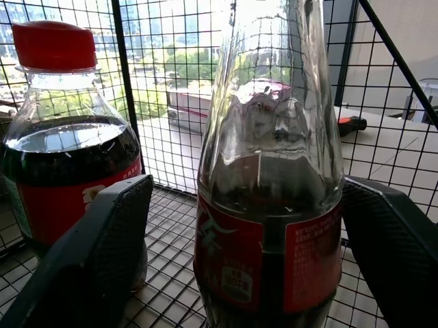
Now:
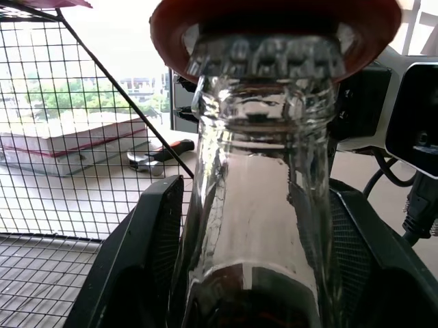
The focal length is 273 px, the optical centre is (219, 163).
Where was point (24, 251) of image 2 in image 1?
hidden
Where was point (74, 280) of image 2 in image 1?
hidden
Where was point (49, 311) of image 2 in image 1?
hidden
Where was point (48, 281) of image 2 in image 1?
hidden
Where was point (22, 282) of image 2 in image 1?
hidden
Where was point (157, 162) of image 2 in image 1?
hidden
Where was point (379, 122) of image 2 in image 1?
out of view
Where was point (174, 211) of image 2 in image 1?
on the gripper
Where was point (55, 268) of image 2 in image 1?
hidden
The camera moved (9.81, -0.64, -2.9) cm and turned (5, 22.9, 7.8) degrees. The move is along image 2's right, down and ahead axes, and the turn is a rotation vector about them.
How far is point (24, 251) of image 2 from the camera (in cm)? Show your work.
Match in image 1: hidden, so can't triangulate
Depth ≈ 25.3 cm
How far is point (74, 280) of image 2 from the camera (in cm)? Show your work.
Match in image 1: hidden, so can't triangulate
Depth ≈ 22.0 cm
